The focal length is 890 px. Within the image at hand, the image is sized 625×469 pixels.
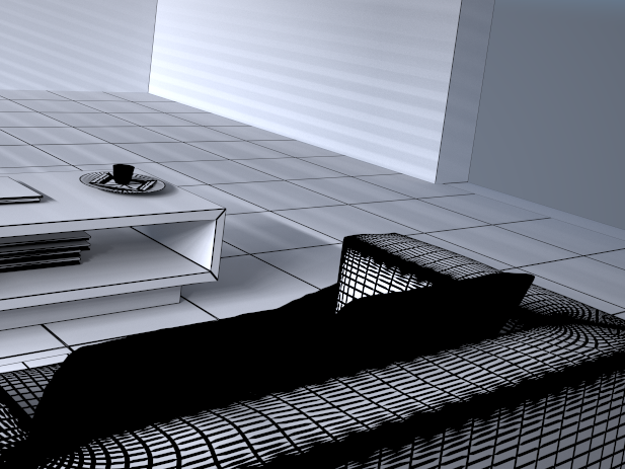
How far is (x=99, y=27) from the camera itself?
8.48m

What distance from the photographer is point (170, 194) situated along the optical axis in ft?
11.2

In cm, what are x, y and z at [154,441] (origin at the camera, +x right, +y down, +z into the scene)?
(-23, 29, 134)

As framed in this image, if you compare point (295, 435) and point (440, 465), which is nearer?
point (295, 435)

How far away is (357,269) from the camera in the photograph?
2.53m

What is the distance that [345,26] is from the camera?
22.4 ft

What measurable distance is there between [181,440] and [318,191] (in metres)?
4.29

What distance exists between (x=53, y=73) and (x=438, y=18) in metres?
3.99

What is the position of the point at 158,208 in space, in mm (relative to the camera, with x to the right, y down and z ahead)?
(-553, -95, 3209)

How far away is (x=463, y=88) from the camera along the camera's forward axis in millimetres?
6254

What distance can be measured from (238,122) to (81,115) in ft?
4.71

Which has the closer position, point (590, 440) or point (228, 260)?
point (590, 440)

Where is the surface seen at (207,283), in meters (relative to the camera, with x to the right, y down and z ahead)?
(-0.43, 0.19, 3.70)

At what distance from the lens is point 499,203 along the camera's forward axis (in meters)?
5.98

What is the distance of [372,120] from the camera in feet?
22.1

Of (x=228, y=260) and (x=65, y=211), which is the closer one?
(x=65, y=211)

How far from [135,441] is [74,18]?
24.9 feet

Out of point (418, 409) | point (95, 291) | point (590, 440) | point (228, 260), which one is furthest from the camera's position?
point (228, 260)

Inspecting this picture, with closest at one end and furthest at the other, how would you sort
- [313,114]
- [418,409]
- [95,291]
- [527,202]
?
[418,409] < [95,291] < [527,202] < [313,114]

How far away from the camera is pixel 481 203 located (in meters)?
5.91

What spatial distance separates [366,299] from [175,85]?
286 inches

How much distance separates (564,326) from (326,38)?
526cm

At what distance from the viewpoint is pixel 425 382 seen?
169cm
